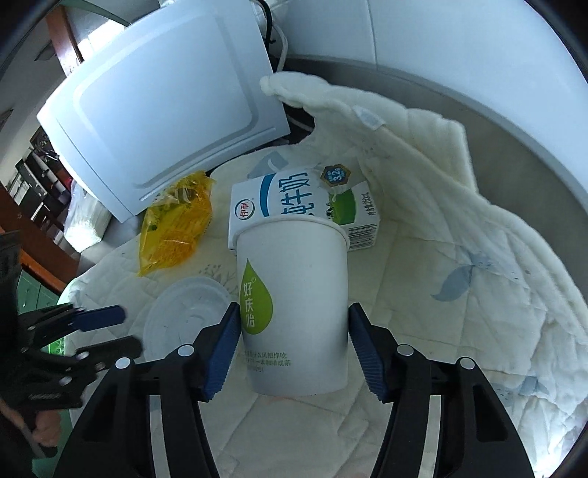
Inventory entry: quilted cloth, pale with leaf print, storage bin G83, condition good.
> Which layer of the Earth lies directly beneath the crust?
The mantle
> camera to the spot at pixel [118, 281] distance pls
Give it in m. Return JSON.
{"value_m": 0.228}
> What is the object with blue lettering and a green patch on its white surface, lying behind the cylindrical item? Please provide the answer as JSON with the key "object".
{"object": "milk carton"}
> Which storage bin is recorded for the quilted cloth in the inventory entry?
The quilted cloth is recorded in storage bin G83.
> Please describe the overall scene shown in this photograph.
Several household items rest on a pale quilted cloth with a faint leaf pattern, including a white cylindrical container, a milk carton, a round white object and a crumpled yellow packet. A large white object with rounded edges stands behind them. Black gripper fingers extend from the lower edge of the view, and another dark mechanical device is visible at the left.
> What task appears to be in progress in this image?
Grasping a white cylindrical container
